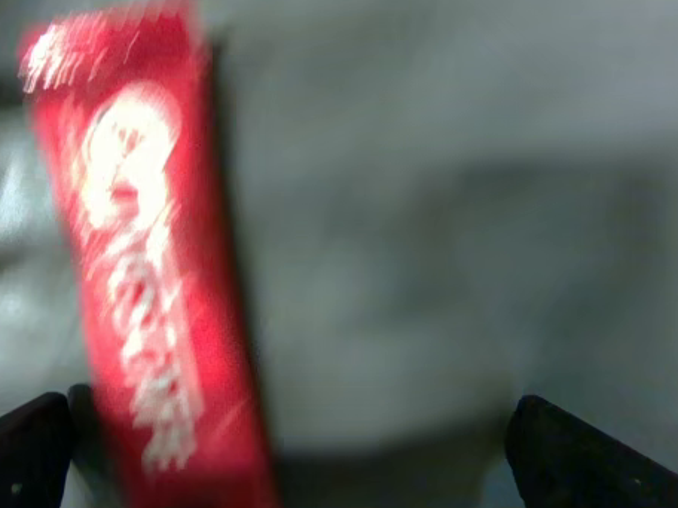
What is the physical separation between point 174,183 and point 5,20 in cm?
4.3

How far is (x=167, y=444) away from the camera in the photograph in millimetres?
82

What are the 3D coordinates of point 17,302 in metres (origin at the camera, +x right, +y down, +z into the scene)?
(-0.063, 0.009, 0.087)

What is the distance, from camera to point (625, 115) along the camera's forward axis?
100mm

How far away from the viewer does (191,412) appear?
0.270ft

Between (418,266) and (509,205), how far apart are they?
21 millimetres

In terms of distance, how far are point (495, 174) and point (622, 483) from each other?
0.055 m

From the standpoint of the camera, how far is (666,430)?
0.345 ft

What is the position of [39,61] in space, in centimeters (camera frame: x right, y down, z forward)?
(-5.1, -3.3, 7.6)

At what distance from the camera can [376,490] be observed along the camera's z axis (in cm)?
9.8

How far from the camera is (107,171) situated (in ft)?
0.257

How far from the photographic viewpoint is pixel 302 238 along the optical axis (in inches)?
3.68

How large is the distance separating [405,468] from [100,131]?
8.6cm

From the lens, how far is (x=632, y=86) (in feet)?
0.328

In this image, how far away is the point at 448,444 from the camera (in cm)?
9.9

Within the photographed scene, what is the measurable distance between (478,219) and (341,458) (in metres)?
0.054

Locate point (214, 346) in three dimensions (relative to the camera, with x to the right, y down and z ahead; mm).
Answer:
(-22, 16, 82)

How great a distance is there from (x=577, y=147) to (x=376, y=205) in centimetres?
4.1
